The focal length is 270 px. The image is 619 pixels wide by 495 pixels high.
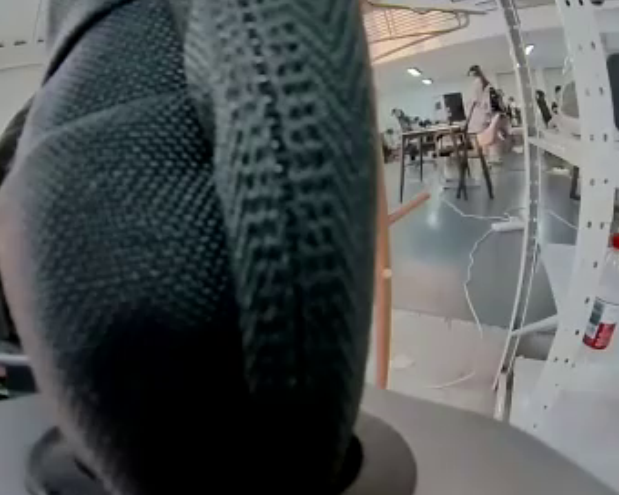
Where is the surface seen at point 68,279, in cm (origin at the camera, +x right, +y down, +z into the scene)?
(-4.3, 0.7, 3.7)

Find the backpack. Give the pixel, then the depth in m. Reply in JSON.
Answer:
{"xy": [190, 233], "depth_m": 0.045}

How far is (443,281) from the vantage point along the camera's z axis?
4.945 ft

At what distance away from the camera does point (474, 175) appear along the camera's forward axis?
3.393 metres

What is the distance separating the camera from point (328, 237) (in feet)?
0.157

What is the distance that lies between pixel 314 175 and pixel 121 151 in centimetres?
3.5

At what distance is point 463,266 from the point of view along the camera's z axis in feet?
5.275

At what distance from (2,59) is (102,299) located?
3584mm

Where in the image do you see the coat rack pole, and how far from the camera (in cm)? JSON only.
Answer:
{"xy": [385, 308], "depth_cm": 60.9}

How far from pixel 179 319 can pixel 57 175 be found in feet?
0.119

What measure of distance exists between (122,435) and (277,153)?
0.064 metres

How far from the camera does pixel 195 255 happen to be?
0.045 metres

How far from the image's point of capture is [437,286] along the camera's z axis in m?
1.471

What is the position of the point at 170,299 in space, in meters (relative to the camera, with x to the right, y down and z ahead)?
(-0.024, 0.010, 0.044)

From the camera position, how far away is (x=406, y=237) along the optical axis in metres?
2.176

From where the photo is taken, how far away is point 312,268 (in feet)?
0.156
